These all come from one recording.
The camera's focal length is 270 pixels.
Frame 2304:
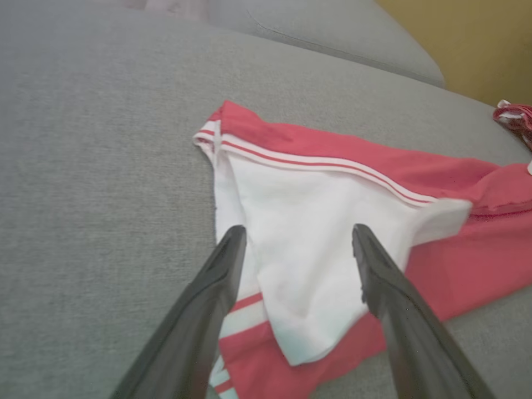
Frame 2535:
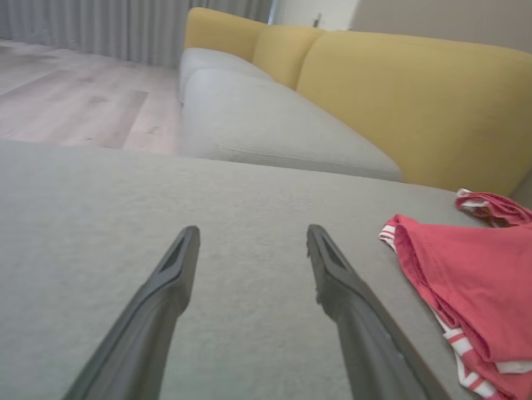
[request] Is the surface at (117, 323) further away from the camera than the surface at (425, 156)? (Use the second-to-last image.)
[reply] no
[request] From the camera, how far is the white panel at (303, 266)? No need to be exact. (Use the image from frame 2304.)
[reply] roughly 0.14 m
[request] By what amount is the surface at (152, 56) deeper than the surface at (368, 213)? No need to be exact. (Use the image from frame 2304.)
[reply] roughly 0.08 m
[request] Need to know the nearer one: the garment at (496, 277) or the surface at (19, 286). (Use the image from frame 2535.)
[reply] the surface at (19, 286)
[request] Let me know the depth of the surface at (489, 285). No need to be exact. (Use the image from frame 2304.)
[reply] roughly 0.18 m
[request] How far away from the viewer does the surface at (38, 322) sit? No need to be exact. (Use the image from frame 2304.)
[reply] roughly 0.12 m
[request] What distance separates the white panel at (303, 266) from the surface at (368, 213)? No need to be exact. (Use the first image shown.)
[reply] roughly 0.06 m
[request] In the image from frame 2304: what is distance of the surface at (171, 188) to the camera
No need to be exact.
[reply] roughly 0.17 m
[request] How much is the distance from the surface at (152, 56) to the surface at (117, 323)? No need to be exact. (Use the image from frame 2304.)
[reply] roughly 0.22 m
